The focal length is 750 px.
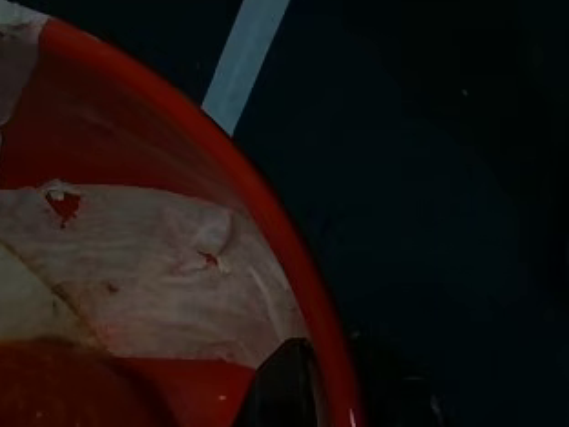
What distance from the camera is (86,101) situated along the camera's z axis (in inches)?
3.96

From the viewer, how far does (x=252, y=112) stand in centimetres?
62.3

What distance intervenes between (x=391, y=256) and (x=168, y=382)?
0.501m

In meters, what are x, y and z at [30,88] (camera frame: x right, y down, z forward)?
(-0.034, -0.016, 0.101)

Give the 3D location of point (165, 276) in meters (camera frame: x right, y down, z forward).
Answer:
(-0.021, 0.011, 0.131)

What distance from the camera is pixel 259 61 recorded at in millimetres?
621

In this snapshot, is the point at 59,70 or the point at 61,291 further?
the point at 61,291

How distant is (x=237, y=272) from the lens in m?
0.120

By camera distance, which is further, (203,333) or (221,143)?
(203,333)

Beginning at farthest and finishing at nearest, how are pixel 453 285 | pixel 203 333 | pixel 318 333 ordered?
1. pixel 453 285
2. pixel 203 333
3. pixel 318 333

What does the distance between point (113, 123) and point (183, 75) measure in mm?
520

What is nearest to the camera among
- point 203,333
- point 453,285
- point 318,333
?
point 318,333

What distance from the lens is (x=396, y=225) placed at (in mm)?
627

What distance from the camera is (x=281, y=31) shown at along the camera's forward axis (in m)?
0.622

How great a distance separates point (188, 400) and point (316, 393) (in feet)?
0.212

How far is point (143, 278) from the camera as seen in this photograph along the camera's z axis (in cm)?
13.4

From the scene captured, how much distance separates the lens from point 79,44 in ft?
0.279

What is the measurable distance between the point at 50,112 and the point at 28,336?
52 mm

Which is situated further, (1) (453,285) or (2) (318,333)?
(1) (453,285)

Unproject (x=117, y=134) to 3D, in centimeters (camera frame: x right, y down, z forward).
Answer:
(-2.4, -1.1, 11.0)

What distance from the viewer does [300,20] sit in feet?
2.044

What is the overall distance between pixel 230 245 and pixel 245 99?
0.512 metres

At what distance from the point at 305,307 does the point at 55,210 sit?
0.064 m
